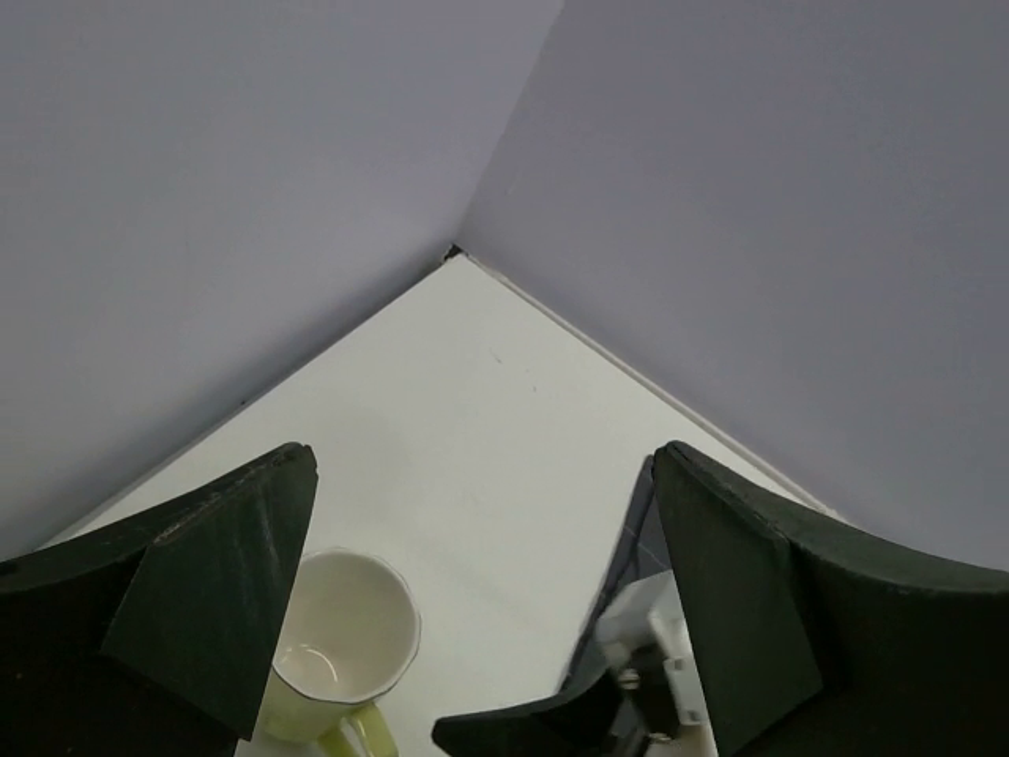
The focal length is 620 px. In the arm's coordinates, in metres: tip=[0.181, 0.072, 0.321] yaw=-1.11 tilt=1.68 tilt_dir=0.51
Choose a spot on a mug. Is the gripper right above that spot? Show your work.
Mug: pixel (349, 642)
Where the gripper would land: below the image
Offset right in the image ≈ 0.026 m
Offset up in the image ≈ 0.066 m
Image right, in the arm's axes = (cos(yaw), sin(yaw)) = (cos(-1.11), sin(-1.11)) = (0.445, -0.896)
Image up, in the arm's axes = (-sin(yaw), cos(yaw)) = (0.896, 0.445)
Move = offset right * image right + offset up * image up = 0.026 * (0.445, -0.896) + 0.066 * (0.896, 0.445) = (0.071, 0.006) m
New position = tip + move = (0.181, 0.072) + (0.071, 0.006) = (0.252, 0.078) m
Length of the move = sqrt(0.071^2 + 0.006^2) = 0.071 m
Lined up (within 0.02 m)? 0.071 >= 0.02, so no
